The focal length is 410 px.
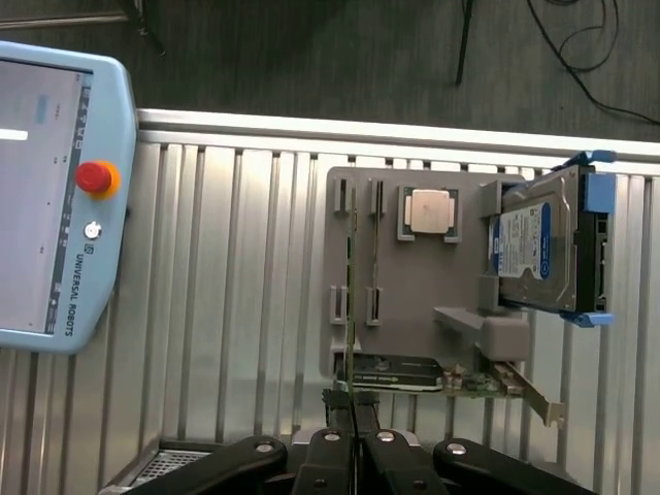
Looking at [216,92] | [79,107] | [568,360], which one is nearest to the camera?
[79,107]

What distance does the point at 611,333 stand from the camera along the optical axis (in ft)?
1.40

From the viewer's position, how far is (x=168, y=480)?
0.273 ft

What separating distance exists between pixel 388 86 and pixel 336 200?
39.92 inches

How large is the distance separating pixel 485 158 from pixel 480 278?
0.424 ft

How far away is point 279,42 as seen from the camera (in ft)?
4.21

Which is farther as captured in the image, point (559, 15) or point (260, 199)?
point (559, 15)

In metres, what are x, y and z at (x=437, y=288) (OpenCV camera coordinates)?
(0.112, 0.037, 0.418)

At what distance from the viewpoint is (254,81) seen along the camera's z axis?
1275mm

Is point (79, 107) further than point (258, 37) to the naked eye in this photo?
No

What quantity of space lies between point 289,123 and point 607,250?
12.24 inches

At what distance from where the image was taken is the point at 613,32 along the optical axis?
1315 mm

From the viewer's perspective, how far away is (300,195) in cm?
42.6

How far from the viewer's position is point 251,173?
0.43 metres

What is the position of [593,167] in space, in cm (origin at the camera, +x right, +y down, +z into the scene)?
(18.2, -5.8, 27.6)

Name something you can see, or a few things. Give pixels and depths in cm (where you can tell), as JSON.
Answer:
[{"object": "pendant", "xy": [51, 196], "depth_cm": 39.4}, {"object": "tray", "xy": [411, 299], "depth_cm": 41.7}, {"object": "card", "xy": [500, 383], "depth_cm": 35.7}, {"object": "ram", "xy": [354, 267]}]

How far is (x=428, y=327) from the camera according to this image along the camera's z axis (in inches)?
16.39

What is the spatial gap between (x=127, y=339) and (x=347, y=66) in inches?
44.52
